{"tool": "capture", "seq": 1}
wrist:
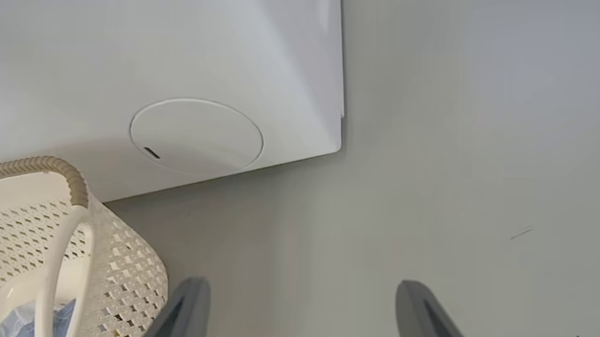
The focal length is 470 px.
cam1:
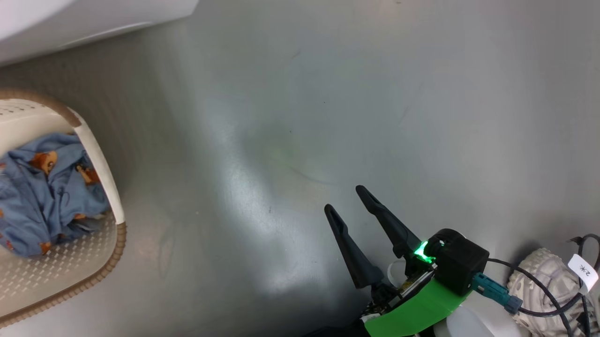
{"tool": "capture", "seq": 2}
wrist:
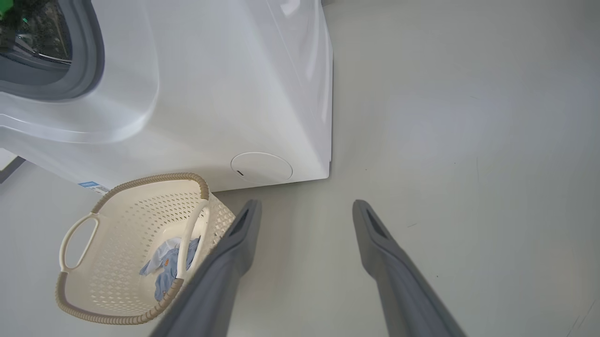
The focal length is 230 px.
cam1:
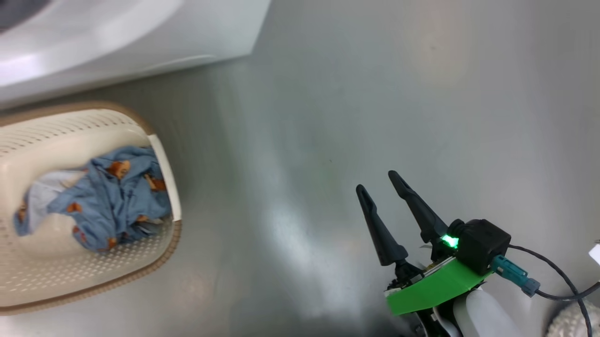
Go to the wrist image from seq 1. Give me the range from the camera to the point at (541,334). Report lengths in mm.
288
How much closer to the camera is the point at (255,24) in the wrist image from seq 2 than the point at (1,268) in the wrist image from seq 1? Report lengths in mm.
279
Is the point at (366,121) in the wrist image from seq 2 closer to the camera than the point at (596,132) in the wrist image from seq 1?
No.
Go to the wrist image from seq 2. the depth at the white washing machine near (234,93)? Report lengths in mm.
254
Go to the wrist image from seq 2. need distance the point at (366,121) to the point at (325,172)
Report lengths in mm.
148
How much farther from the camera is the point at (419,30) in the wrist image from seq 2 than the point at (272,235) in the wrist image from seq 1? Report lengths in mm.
137
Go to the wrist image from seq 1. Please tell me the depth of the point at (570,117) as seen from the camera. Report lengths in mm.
349
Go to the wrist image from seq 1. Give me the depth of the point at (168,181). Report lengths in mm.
437
